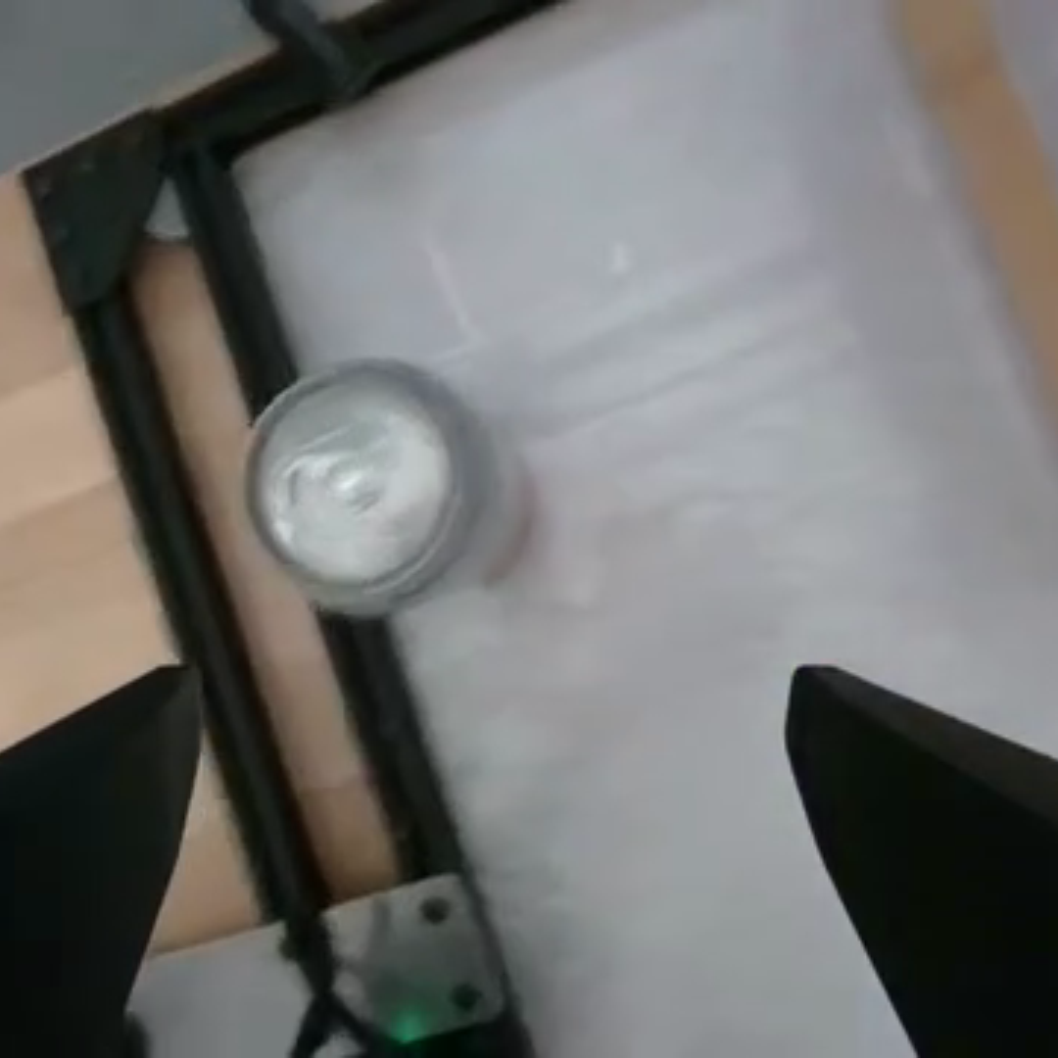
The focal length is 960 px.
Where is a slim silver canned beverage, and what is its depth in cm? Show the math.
Location: (386, 504)
Opposite edges: (341, 369), (419, 597)
Size in pixels = sqrt((419 - 341)^2 + (597 - 369)^2) = 241 px
True size: about 5.8 cm
Depth = focal length * true size / size in pixels = 960 * 5.8 / 241 = 23.1 cm
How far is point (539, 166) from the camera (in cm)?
33.4
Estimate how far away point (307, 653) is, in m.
0.345
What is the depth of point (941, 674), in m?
0.304
